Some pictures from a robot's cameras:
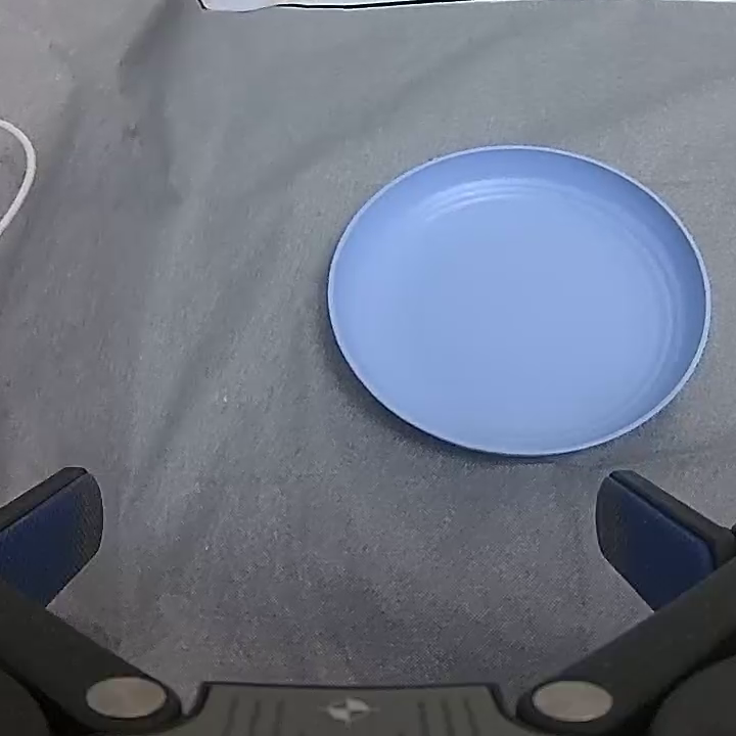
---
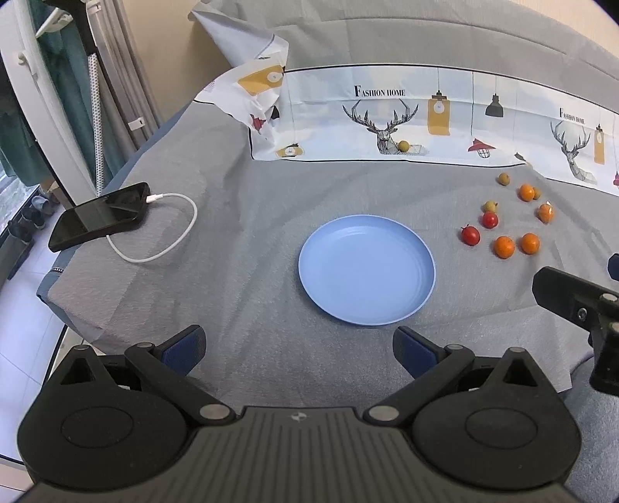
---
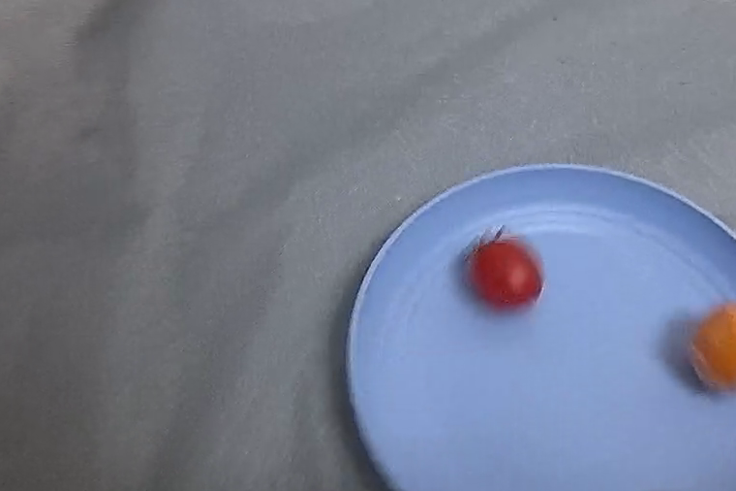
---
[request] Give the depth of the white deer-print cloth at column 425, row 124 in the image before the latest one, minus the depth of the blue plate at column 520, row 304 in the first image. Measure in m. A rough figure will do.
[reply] 0.24
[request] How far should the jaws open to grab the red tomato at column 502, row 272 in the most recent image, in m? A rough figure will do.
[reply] 0.03
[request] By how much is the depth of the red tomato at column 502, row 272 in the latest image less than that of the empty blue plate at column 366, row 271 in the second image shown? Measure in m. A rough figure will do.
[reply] 0.11
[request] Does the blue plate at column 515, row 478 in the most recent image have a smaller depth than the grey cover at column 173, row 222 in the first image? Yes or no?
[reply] Yes.
